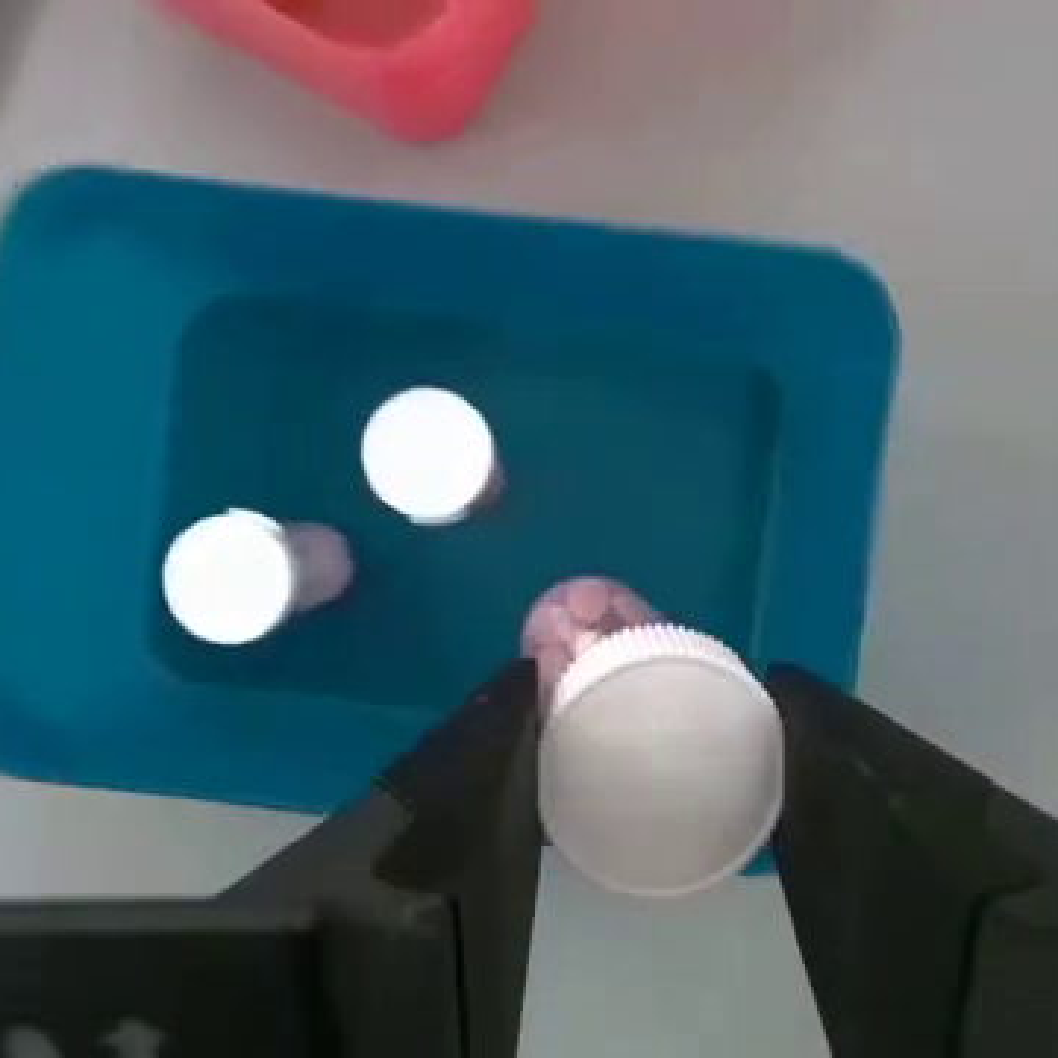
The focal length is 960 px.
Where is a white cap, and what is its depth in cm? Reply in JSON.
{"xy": [659, 747], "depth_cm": 9.6}
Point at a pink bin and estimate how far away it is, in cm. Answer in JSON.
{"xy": [398, 57], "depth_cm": 18.9}
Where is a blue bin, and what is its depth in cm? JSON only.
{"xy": [216, 312], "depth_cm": 25.6}
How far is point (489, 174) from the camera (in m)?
0.253
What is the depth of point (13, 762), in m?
0.200
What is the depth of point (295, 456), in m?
0.256
